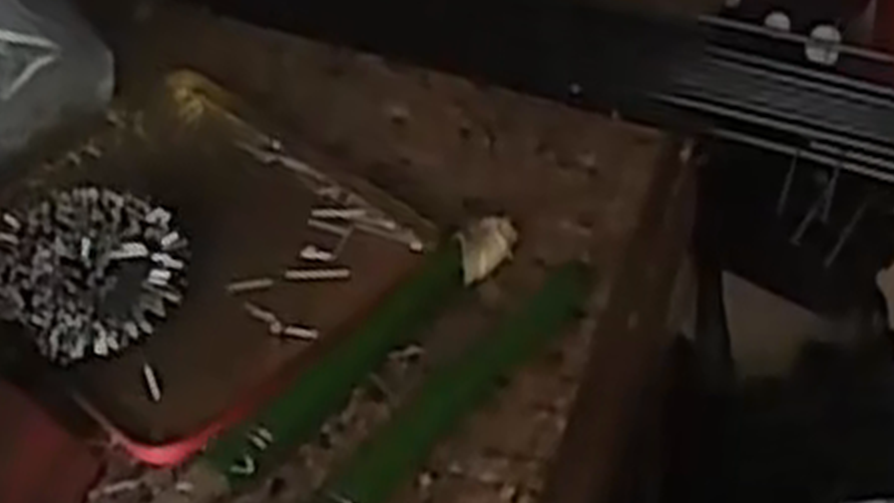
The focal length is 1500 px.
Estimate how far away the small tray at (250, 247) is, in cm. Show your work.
Edges: (109, 440), (397, 199)
Physical span: about 10.3 cm
Span in the image = sqrt((397 - 109)^2 + (440 - 199)^2) = 376 px
Distance = focal length * physical span / span in the image = 1500 * 10.3 / 376 = 41.1 cm
